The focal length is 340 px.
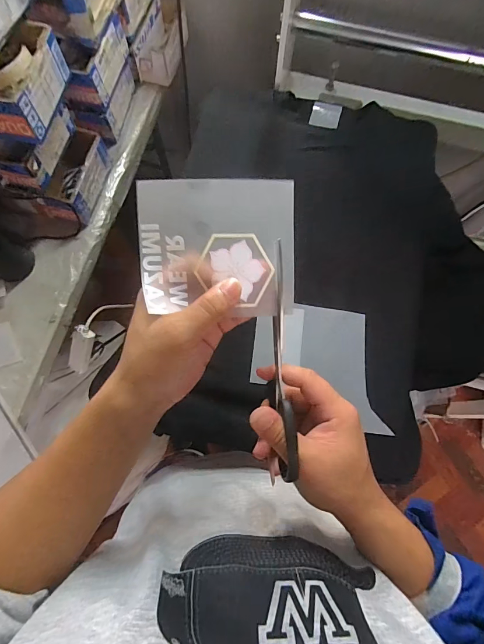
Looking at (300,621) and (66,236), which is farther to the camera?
(66,236)

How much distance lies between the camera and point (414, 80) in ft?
2.718

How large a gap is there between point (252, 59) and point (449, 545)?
1691 millimetres

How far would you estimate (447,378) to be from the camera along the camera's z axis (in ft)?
2.129

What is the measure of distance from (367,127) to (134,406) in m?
0.630

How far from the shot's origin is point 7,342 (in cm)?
60.6

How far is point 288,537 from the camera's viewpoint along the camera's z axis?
28.9 cm

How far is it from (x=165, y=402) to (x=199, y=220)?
0.142m

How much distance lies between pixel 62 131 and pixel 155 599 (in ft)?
2.310

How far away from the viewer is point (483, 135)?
90.0 centimetres

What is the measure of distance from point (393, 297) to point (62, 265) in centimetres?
59.9

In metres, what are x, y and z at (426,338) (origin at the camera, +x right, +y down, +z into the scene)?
(0.366, 0.032, 0.676)

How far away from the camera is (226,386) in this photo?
0.473m

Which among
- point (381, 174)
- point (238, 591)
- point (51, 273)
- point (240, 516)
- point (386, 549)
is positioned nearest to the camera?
point (238, 591)

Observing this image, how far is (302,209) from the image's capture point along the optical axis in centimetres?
56.1

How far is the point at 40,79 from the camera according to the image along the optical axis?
0.494m

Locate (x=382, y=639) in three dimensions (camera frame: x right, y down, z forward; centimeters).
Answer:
(8.1, 18.3, 19.6)

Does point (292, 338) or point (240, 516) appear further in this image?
point (292, 338)

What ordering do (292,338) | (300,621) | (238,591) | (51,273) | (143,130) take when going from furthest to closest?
(143,130) > (51,273) > (292,338) > (238,591) > (300,621)

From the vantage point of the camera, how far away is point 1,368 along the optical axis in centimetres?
59.9

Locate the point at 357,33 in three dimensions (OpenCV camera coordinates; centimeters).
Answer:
(21.1, -53.0, 62.5)

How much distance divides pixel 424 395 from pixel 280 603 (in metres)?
0.980

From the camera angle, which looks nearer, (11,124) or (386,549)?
(386,549)
